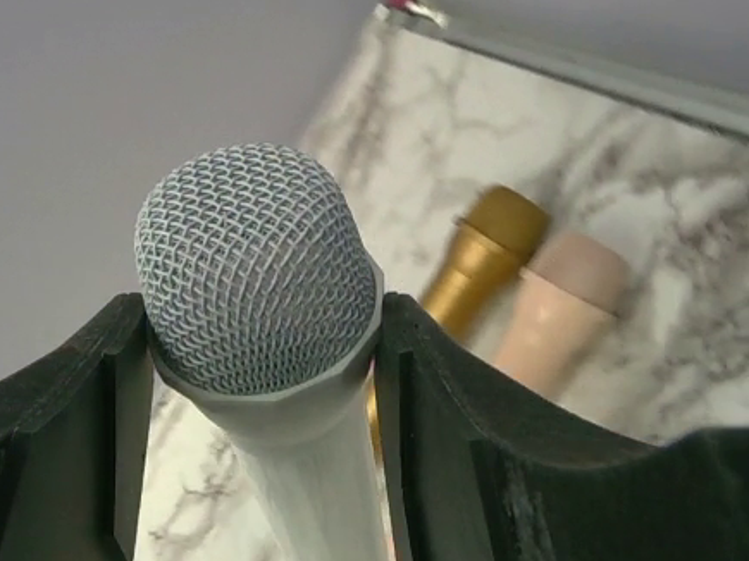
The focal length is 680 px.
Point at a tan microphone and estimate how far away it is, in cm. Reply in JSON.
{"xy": [574, 281], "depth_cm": 33.6}
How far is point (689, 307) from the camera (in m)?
0.338
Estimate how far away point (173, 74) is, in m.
0.499
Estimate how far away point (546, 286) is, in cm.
34.1
